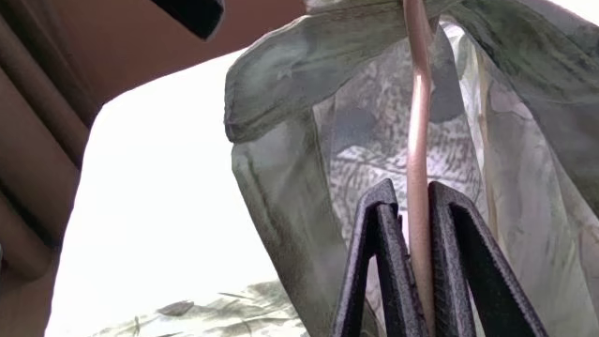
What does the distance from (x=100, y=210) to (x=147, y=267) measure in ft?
0.401

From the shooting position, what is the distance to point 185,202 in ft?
1.904

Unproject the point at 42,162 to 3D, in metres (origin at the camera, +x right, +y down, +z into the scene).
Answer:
(-0.558, -0.008, 1.395)

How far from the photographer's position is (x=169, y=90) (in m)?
0.750

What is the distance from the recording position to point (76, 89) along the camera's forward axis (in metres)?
1.439

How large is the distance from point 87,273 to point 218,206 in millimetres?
132

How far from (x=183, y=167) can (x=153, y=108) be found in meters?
0.142

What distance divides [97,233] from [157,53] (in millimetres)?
955

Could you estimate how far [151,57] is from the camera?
149.1 cm

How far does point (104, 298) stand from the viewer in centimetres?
52.4

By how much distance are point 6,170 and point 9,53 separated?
0.250 m

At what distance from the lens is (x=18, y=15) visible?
1317 millimetres

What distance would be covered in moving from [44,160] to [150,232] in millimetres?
934

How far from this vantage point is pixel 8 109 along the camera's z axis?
4.340 feet

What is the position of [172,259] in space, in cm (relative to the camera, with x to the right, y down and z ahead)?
(-10.7, 7.9, 52.7)

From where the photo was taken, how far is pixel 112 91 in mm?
1497

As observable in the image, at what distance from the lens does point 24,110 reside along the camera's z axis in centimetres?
135.5

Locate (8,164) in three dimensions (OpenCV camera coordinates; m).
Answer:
(-0.618, -0.004, 1.370)
